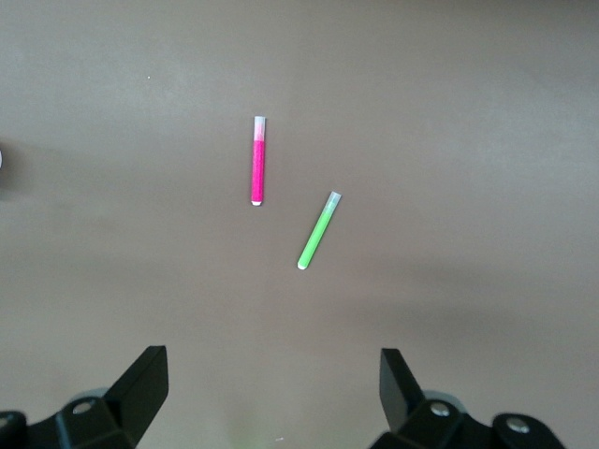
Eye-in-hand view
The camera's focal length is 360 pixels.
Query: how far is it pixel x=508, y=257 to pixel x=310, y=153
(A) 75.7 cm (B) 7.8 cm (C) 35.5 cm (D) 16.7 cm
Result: C
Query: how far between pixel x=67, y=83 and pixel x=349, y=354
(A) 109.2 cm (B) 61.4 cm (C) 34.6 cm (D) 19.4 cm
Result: B
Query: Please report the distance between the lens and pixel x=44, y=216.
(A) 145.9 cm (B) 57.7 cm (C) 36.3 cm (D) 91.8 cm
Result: B
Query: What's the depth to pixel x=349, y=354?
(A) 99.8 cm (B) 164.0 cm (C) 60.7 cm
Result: C
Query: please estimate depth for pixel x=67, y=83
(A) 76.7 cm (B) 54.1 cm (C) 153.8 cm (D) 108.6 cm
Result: B
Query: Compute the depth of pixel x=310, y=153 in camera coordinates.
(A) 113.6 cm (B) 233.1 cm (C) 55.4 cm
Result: C
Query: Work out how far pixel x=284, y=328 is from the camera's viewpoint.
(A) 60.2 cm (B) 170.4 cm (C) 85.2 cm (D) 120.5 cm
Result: A
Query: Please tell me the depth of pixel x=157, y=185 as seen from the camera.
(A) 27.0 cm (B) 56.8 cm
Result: B
